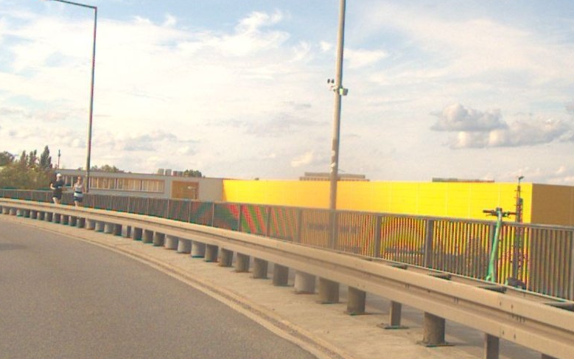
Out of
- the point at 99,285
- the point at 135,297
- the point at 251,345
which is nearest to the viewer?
the point at 251,345

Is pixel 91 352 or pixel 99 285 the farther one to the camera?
pixel 99 285

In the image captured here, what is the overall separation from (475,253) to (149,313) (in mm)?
5539

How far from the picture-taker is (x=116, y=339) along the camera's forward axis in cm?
1155

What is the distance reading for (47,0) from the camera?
160 feet

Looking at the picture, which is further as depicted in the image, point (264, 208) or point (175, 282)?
point (264, 208)

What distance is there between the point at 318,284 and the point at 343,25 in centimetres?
940

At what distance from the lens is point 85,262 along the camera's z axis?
74.5ft

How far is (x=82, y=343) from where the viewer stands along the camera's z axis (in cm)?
1115

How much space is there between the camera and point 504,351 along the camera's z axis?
9854mm

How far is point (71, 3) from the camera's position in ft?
161

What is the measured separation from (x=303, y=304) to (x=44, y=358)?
479 cm

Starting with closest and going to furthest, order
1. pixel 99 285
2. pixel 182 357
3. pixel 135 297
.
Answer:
pixel 182 357
pixel 135 297
pixel 99 285

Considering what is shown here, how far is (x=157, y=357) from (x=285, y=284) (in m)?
6.78

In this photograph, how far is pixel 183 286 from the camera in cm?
1775

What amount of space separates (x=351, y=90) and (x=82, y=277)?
8.33 m

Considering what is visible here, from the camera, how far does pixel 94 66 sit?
49.5 m

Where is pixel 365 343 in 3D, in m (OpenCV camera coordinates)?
(0.71, 1.43, 11.00)

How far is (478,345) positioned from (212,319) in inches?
151

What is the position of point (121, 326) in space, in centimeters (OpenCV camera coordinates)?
(-178, 151, 1268)

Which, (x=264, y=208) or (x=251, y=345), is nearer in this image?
(x=251, y=345)

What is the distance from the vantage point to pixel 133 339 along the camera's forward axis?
1163 cm

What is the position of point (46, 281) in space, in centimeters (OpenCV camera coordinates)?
(-373, 151, 1828)
